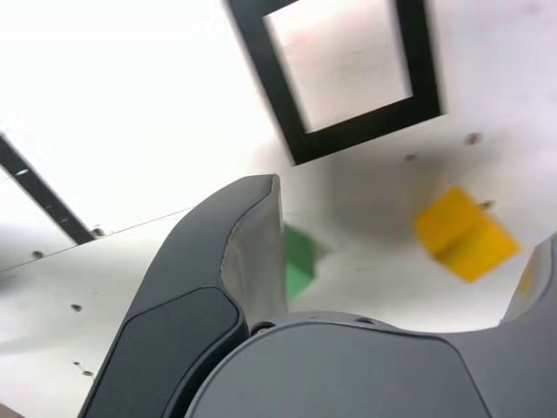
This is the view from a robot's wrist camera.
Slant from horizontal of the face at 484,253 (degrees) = 24 degrees
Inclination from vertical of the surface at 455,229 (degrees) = 6 degrees
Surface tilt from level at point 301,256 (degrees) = 88 degrees
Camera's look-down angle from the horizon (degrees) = 56 degrees
